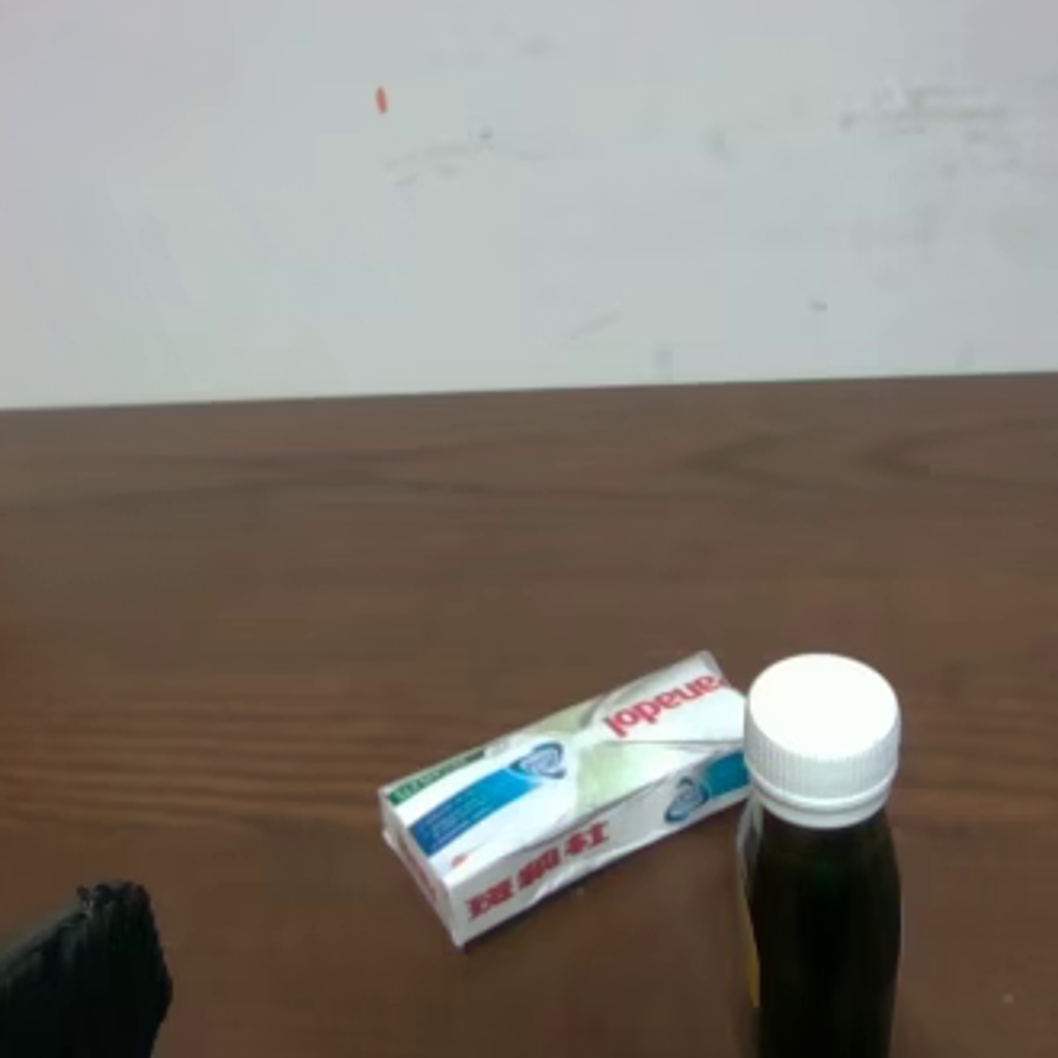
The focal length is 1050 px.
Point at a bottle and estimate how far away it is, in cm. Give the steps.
Location: (819, 873)
Opposite edges: (742, 890), (899, 888)
Span in pixels = √((899 − 742)² + (890 − 888)²) = 157 px
Real span ≈ 3.2 cm
Distance = focal length × real span ÷ span in pixels = 1050 × 3.2 ÷ 157 = 21.4 cm
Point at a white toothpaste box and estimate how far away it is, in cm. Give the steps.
Location: (527, 812)
Opposite edges: (541, 724), (612, 860)
Span in pixels = √((612 − 541)² + (860 − 724)²) = 153 px
Real span ≈ 4.5 cm
Distance = focal length × real span ÷ span in pixels = 1050 × 4.5 ÷ 153 = 30.9 cm
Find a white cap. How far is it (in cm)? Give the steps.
Location: (825, 706)
Opposite edges: (822, 655), (822, 825)
Span in pixels = 825 − 655 = 170 px
Real span ≈ 3.3 cm
Distance = focal length × real span ÷ span in pixels = 1050 × 3.3 ÷ 170 = 20.4 cm
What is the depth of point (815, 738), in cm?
19.2
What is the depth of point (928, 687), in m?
0.37
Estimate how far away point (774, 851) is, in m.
0.20
